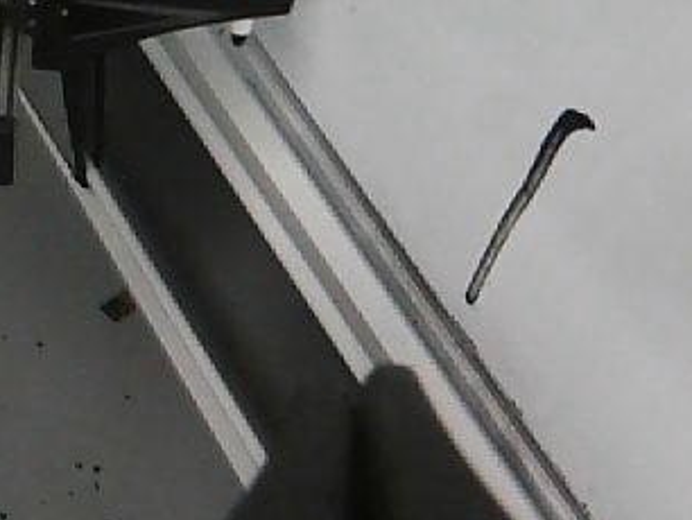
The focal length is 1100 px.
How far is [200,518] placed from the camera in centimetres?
119.2

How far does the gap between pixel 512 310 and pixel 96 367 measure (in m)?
0.985

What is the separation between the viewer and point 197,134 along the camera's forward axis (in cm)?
56.1

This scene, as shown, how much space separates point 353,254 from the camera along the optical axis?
1.331 ft

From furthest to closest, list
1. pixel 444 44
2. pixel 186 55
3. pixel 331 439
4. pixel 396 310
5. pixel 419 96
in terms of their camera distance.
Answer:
pixel 186 55 → pixel 396 310 → pixel 419 96 → pixel 444 44 → pixel 331 439

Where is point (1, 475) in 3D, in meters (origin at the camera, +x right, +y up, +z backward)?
(-0.354, -0.220, -1.178)

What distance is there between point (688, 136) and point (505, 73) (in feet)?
0.192

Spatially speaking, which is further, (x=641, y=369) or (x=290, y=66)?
(x=290, y=66)

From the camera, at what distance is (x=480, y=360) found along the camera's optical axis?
35.0 centimetres

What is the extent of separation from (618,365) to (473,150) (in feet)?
0.218

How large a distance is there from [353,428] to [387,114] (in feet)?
0.776

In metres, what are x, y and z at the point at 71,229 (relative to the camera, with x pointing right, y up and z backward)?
(-0.321, 0.037, -1.304)

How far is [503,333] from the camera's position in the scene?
32.9 cm

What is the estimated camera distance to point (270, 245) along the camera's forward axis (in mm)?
529

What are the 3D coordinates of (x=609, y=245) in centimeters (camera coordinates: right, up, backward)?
(6.2, 0.4, -26.0)

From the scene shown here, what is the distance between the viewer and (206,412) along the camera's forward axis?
2.483 ft

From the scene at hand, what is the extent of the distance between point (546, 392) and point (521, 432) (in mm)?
29

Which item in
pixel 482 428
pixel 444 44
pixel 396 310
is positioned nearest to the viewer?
pixel 444 44

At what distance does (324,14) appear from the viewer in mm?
335

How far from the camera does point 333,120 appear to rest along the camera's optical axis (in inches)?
14.35

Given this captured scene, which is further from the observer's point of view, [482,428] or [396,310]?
[396,310]

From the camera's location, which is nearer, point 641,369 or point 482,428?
point 641,369
